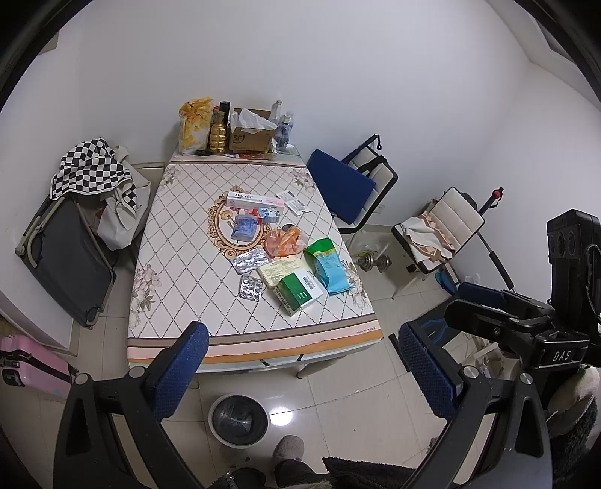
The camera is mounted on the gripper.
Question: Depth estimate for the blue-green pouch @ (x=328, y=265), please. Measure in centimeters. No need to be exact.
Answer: 69 centimeters

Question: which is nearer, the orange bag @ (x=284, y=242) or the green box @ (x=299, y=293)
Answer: the green box

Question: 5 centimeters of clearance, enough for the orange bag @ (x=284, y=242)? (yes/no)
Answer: no

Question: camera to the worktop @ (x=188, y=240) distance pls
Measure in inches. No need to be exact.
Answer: 25 inches

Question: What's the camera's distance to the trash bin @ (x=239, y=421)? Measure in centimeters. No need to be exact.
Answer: 88 centimeters

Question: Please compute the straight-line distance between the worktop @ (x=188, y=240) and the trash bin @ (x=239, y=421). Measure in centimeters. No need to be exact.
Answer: 88 centimeters

